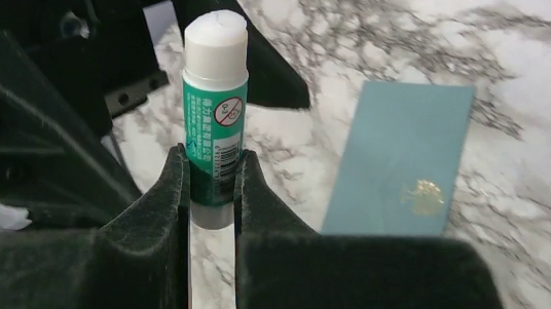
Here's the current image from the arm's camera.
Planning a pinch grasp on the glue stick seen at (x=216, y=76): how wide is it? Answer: 1.7cm
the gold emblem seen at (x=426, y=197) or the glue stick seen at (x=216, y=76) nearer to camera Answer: The glue stick
